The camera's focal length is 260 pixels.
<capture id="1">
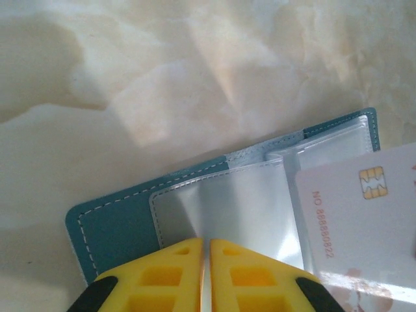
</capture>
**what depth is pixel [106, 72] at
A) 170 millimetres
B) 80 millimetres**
B

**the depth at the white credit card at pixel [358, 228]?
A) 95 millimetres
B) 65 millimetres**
A

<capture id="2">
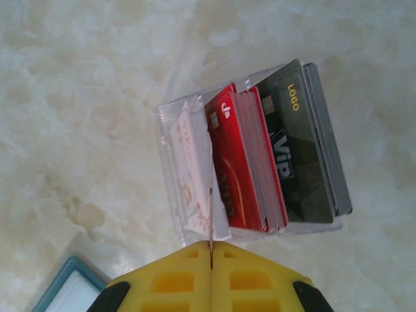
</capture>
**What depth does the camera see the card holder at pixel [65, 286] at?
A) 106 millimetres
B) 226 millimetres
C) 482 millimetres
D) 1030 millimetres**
B

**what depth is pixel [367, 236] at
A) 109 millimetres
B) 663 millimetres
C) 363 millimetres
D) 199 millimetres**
D

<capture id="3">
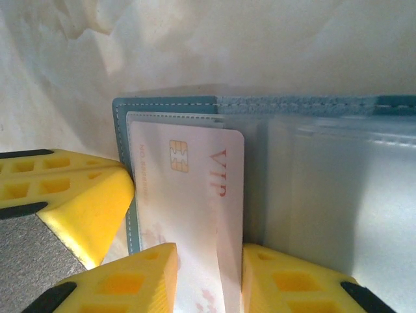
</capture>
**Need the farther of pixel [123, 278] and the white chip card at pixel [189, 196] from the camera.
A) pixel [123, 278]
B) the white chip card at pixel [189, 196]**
B

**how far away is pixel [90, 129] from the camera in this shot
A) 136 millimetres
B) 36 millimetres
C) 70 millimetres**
A

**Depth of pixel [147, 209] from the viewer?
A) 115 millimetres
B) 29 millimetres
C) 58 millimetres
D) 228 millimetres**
A

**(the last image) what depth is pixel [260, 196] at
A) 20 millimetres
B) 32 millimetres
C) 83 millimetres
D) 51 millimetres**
C

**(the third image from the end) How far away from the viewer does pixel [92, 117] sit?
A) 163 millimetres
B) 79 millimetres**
B

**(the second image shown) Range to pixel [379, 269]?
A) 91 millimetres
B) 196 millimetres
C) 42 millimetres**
B

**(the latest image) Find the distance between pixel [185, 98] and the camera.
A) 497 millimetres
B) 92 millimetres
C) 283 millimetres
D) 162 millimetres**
B

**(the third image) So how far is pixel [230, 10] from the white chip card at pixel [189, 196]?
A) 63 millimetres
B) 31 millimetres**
A

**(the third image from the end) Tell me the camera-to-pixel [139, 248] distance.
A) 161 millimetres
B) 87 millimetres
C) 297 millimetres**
B

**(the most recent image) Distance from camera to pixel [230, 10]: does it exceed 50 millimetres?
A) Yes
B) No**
A

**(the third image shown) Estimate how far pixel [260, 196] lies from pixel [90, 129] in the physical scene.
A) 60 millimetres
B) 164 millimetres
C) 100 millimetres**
C

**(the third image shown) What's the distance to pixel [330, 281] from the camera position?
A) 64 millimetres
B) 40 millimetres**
A

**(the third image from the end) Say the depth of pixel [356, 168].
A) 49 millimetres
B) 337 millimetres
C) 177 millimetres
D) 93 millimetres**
D

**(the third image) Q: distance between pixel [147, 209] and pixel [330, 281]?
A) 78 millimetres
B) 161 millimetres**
A

